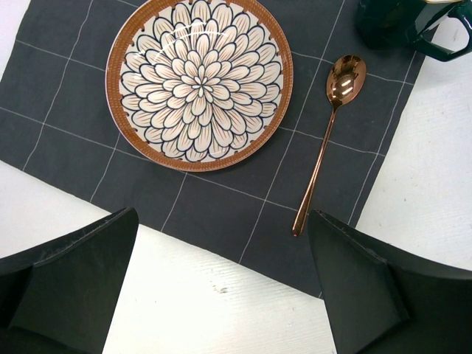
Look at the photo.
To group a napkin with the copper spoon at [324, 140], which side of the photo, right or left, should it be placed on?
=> right
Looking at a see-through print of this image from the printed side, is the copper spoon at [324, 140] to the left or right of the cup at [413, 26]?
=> left
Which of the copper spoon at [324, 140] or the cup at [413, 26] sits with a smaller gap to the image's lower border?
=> the copper spoon
